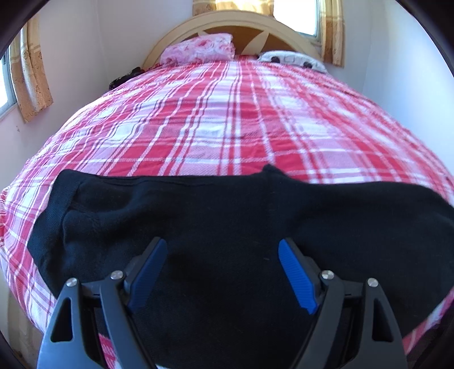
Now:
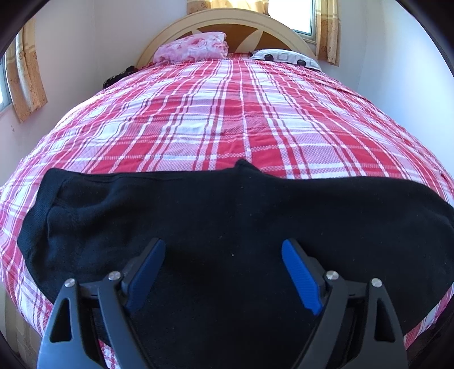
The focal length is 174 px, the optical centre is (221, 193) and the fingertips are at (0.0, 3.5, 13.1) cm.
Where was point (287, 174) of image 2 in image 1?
[310, 178]
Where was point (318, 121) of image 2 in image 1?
[332, 126]
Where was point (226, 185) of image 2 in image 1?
[257, 190]
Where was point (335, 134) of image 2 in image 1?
[351, 139]
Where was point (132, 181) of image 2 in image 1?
[158, 186]
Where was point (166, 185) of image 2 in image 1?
[196, 191]
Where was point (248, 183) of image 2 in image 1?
[279, 188]
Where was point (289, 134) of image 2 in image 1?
[308, 139]
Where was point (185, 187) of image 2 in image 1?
[216, 192]
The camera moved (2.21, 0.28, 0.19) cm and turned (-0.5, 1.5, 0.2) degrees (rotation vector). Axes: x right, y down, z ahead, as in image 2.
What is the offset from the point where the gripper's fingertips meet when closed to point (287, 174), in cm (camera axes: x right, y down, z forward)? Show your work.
Same point in image 1: (310, 178)
Lens distortion: too large to triangulate
Depth ≈ 15.7 cm
Right of the camera ≈ 6.3 cm
Down from the camera ≈ -1.8 cm
From the fingertips = (right, down, depth) - fingertips = (6.3, -1.8, 15.7) - (0.0, 3.5, 13.1) = (6.3, -5.3, 2.6) cm
Would closing now pinch that exact spot? no
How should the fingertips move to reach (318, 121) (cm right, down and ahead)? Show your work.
Same point in image 1: (332, 126)
Lens distortion: too large to triangulate
Depth ≈ 24.2 cm
Right of the camera ≈ 16.3 cm
Down from the camera ≈ -12.2 cm
From the fingertips = (right, down, depth) - fingertips = (16.3, -12.2, 24.2) - (0.0, 3.5, 13.1) = (16.3, -15.7, 11.1) cm
Would closing now pinch that exact spot? no
